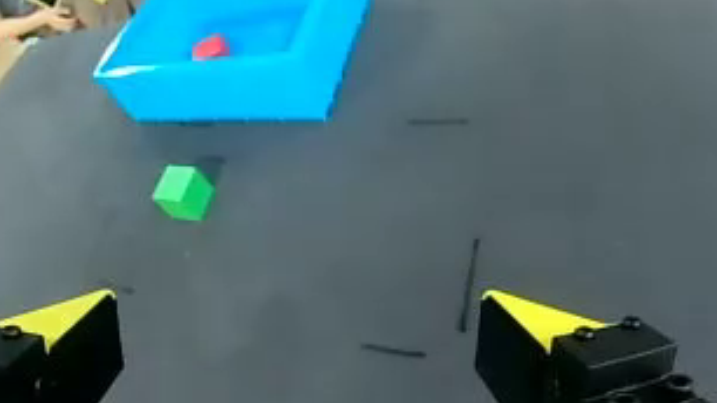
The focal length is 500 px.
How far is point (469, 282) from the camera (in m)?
0.262
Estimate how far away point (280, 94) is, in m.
0.373
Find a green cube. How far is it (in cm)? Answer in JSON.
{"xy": [181, 193], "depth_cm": 35.6}
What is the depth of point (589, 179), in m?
0.271
